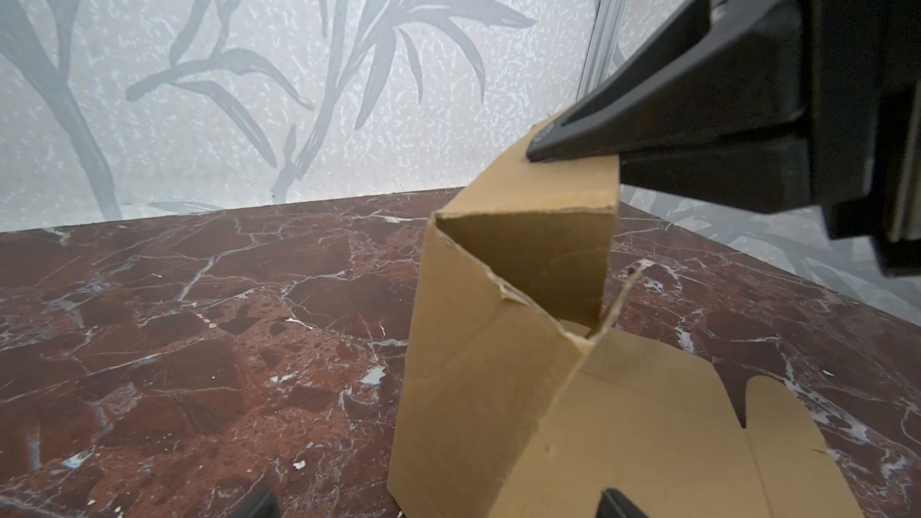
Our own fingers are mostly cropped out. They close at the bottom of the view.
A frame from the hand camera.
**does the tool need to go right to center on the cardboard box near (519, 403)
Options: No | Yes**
Yes

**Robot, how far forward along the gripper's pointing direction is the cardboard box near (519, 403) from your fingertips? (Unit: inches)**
0.8 inches

